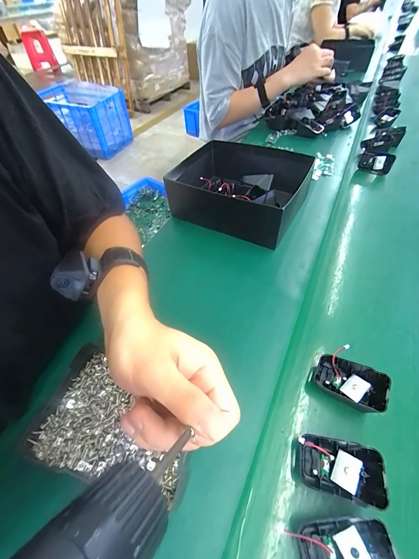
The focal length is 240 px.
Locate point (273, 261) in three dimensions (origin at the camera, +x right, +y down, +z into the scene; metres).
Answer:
(0.108, -0.031, 0.405)

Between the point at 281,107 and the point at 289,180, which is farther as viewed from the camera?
the point at 281,107

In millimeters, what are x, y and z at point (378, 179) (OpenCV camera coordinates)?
(409, -242, 579)

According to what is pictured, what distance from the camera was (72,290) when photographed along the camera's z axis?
233 millimetres

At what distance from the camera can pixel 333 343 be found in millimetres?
321

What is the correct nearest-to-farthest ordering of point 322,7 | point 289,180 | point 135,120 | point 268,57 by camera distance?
1. point 289,180
2. point 268,57
3. point 322,7
4. point 135,120

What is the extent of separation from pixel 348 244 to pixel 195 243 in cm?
28.3

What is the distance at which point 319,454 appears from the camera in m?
0.241

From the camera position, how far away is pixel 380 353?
12.15 inches

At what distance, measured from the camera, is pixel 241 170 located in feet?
1.760

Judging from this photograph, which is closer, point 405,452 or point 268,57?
point 405,452

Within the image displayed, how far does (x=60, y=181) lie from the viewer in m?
0.241

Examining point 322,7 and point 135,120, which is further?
point 135,120

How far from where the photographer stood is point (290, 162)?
18.81 inches

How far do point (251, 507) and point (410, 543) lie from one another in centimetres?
13.9

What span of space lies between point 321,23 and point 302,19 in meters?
0.138

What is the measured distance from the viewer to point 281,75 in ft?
2.190

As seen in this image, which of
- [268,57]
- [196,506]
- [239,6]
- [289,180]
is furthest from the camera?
[268,57]

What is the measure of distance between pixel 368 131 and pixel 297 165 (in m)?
0.543

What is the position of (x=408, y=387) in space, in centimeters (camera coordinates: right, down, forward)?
(23.8, 12.9, 28.6)

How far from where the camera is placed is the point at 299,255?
0.404 m

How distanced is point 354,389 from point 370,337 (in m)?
0.089

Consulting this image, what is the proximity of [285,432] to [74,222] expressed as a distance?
1.093ft
